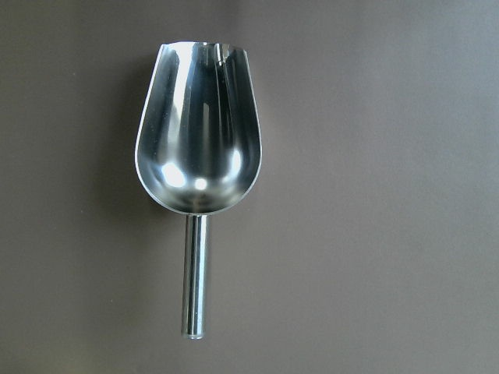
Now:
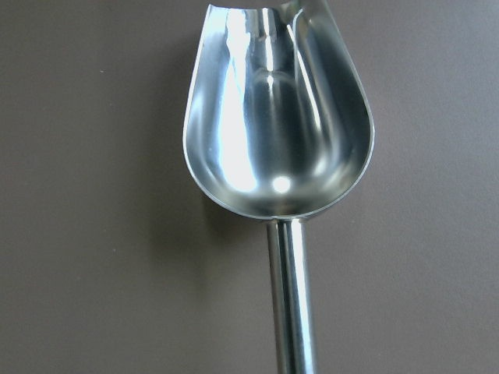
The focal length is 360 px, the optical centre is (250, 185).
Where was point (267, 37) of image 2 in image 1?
[203, 71]
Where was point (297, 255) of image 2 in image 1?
[205, 231]
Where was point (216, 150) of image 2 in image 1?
[159, 155]
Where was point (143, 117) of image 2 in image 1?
[106, 115]
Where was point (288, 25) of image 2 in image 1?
[219, 65]
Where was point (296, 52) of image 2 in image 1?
[222, 87]
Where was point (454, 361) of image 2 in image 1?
[296, 299]
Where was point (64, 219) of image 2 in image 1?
[43, 185]
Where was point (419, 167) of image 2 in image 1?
[297, 178]
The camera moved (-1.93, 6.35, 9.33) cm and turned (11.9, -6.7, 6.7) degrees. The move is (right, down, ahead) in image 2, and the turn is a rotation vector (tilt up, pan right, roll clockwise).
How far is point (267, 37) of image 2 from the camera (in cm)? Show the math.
Same point in image 1: (203, 71)
Lens distortion: small
Corrected for the turn = (203, 71) rotated by (-11.9, 6.7, -6.7) degrees = (238, 153)
Parallax in y = 153 - 37 = 116 px
Pixels from centre = 153 - 185 = -32 px
Depth = (focal length * move down - pixels from centre * move ahead) / parallax = (360 * 6.35 - (-32) * 9.33) / 116 = (2286 - (-298.56)) / 116 = 2584.56 / 116 = 22.3 cm
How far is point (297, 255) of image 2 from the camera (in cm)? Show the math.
Same point in image 1: (205, 231)
Lens distortion: small
Corrected for the turn = (205, 231) rotated by (-11.9, 6.7, -6.7) degrees = (257, 312)
Parallax in y = 312 - 255 = 57 px
Pixels from centre = 312 - 185 = 127 px
Depth = (focal length * move down - pixels from centre * move ahead) / parallax = (360 * 6.35 - 127 * 9.33) / 57 = (2286 - 1184.91) / 57 = 1101.09 / 57 = 19.3 cm
